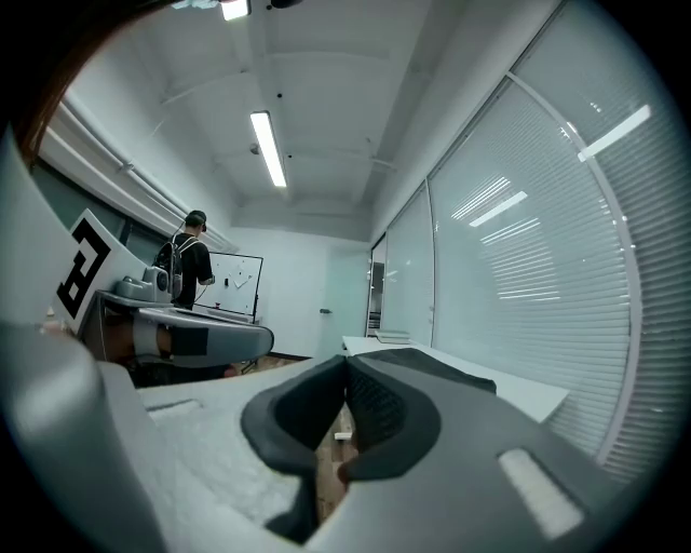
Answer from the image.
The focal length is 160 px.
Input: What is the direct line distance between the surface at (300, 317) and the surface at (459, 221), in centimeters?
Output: 290.5 centimeters
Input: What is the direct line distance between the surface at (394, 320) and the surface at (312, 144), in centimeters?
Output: 290.8 centimeters
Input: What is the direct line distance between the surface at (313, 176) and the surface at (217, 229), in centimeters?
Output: 225.7 centimeters
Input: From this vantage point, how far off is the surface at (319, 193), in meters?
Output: 3.447 meters
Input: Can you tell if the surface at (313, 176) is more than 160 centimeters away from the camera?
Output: yep
